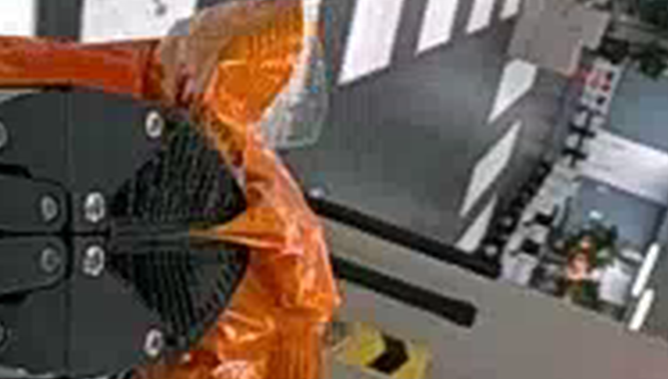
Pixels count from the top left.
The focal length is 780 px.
1. The spot at pixel <441, 80> closer than 3.4 m to the lens? Answer yes or no.
No
2. How far from the camera would you say the spot at pixel <426, 134> is (m)?
4.71 m
3. What is the depth value of the spot at pixel <566, 277> (m)?
10.22 m
4. So is the spot at pixel <505, 359> further from the camera than 1 m, would you say? Answer yes or no.
Yes
5. Camera-to-spot at pixel <469, 169> range (m)?
6.57 m
6. Along the viewing direction, how far away is the spot at pixel <384, 255> (m)?
3.03 m
7. Depth reading at the spot at pixel <651, 44> (m)?
12.35 m
